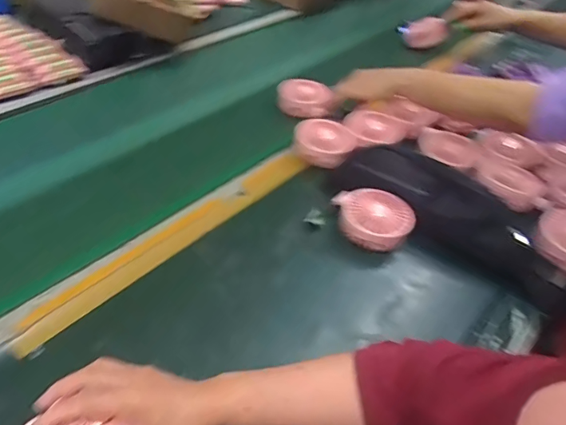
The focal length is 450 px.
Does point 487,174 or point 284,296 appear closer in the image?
point 284,296

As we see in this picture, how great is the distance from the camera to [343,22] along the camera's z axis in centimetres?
126.2

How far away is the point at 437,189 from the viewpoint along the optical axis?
0.641 m

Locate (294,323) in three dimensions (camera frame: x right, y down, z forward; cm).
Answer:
(1.2, 13.0, 53.4)

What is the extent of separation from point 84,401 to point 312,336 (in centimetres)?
25.3

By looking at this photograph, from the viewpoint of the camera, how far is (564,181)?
72.6cm

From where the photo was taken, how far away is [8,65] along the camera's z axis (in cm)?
86.6

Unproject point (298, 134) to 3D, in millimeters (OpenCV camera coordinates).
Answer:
(23, -127, 727)

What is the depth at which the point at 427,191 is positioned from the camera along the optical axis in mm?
639

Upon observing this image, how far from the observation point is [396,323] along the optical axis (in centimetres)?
55.8

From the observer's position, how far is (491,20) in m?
0.998

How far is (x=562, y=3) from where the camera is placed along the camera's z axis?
55.97 inches

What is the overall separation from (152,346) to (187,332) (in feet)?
0.136

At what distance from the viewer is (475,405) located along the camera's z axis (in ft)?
1.041

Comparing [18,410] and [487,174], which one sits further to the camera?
[487,174]

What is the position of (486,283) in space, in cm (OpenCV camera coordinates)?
(26.6, 9.2, 62.4)

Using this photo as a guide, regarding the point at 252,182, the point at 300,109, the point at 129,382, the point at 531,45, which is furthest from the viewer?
the point at 531,45

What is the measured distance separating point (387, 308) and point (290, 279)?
0.124 metres

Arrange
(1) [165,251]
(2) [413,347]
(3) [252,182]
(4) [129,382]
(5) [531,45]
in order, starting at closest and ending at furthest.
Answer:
(4) [129,382], (2) [413,347], (1) [165,251], (3) [252,182], (5) [531,45]

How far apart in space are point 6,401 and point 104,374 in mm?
121

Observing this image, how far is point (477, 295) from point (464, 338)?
0.253 feet

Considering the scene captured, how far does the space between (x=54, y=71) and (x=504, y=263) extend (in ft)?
2.812

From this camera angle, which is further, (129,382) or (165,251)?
(165,251)
